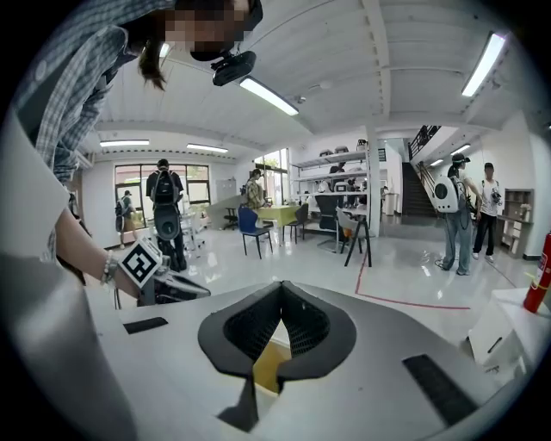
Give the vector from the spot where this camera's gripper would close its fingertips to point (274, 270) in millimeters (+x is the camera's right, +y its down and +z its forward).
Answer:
(-80, 625, 1607)

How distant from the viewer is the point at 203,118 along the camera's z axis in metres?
2.236

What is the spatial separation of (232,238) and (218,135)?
2.866m

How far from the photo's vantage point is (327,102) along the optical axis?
1.994 m

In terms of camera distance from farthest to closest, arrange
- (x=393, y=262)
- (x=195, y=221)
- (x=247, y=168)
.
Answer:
(x=247, y=168)
(x=195, y=221)
(x=393, y=262)

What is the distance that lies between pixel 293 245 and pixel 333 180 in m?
2.018

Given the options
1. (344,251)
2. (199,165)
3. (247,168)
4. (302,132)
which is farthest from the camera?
(247,168)

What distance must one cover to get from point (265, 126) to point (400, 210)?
16.412ft

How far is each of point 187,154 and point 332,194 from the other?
509.6 cm

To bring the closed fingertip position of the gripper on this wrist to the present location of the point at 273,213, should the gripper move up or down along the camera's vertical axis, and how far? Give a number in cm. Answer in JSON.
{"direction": "up", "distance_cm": 19.3}

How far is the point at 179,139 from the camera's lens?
2.884 m

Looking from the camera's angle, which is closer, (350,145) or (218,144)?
(218,144)

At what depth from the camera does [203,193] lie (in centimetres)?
488.2

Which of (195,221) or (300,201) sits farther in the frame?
(300,201)

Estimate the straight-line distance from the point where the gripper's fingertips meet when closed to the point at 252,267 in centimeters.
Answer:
187.1

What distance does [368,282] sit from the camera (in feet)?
4.025

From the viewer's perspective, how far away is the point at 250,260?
2035 mm

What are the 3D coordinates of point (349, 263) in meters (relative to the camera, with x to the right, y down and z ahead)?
(0.989, 0.618, 1.710)

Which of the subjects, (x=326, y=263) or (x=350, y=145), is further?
(x=350, y=145)

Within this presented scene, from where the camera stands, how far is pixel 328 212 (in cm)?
226.9

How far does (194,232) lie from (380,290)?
10.175 ft

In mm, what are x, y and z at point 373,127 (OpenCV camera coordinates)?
(2092, -2094, 2207)

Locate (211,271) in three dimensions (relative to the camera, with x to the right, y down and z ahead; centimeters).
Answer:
(-100.9, 74.9, 169.8)

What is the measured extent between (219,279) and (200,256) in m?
1.043

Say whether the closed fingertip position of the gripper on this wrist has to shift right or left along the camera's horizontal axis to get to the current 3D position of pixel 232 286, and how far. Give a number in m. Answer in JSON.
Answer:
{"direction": "left", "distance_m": 0.549}

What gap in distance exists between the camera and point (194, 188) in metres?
4.588

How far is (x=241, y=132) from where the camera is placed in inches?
124.76
